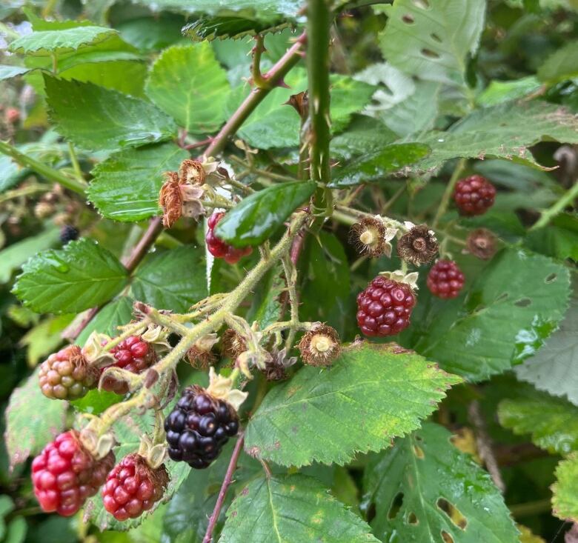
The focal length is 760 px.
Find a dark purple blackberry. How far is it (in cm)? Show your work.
Pixel: (199, 427)
Endpoints: (184, 461), (213, 397)
Size in the image = sqrt((213 - 184)^2 + (461 - 397)^2) = 70 px
Real size: about 1.8 cm
Depth = focal length * real size / size in the image = 760 * 1.8 / 70 = 19.5 cm
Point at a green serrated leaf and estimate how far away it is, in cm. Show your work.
Pixel: (344, 404)
Endpoints: (246, 443), (456, 376)
Size in the image = sqrt((456 - 246)^2 + (443 - 376)^2) = 220 px
Real size: about 6.5 cm
Depth = focal length * real size / size in the image = 760 * 6.5 / 220 = 22.5 cm
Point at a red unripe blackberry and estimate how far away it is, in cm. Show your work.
Pixel: (67, 474)
Endpoints: (42, 510), (86, 450)
Size in the image = sqrt((86 - 42)^2 + (510 - 450)^2) = 74 px
Real size: about 1.8 cm
Depth = focal length * real size / size in the image = 760 * 1.8 / 74 = 18.5 cm
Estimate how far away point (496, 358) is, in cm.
25.9
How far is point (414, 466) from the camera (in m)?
0.26
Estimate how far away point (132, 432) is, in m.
0.26
